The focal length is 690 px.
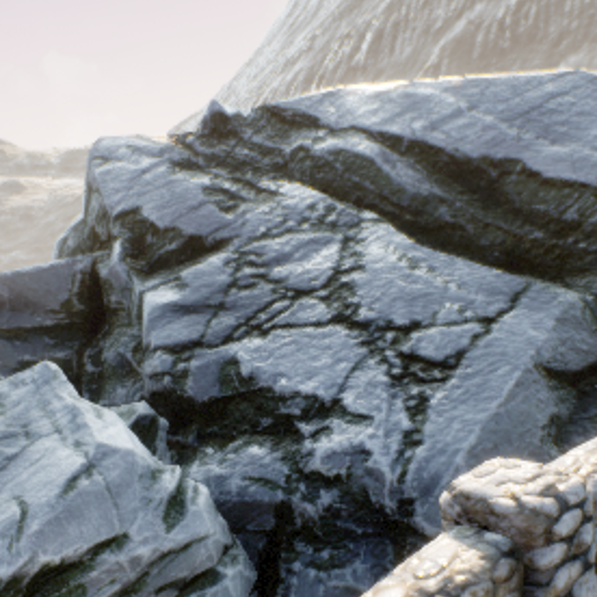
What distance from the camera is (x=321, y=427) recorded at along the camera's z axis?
8.47 meters

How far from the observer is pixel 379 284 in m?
10.1

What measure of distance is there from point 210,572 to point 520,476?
13.8ft

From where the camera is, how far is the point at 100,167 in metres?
14.8

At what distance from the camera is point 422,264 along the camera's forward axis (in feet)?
34.0

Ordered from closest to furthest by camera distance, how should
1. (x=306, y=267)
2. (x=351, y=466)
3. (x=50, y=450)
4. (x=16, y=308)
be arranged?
(x=50, y=450) < (x=351, y=466) < (x=306, y=267) < (x=16, y=308)

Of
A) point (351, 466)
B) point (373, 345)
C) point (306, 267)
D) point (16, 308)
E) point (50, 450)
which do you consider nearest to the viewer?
point (50, 450)

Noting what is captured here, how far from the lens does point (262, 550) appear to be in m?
8.24

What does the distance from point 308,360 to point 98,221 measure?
7406 millimetres

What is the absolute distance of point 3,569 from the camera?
5.60 meters

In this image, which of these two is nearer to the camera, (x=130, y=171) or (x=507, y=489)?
(x=507, y=489)

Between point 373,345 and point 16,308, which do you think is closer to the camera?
point 373,345

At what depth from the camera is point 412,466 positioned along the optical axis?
7.61 m

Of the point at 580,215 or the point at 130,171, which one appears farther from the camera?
the point at 130,171

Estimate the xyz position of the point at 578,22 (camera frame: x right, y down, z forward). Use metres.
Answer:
(26.20, -25.54, 72.93)

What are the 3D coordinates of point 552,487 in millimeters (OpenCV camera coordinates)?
(1502, 1156, 4179)

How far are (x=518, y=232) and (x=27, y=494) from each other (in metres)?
8.52

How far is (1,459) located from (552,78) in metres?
11.8

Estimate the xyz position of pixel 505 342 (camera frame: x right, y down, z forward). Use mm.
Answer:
(2484, 606, 8737)

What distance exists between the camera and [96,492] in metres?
6.68

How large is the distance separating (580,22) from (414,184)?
69.2 m

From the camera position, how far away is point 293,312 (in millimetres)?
10009

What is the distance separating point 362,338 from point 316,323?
0.71 meters
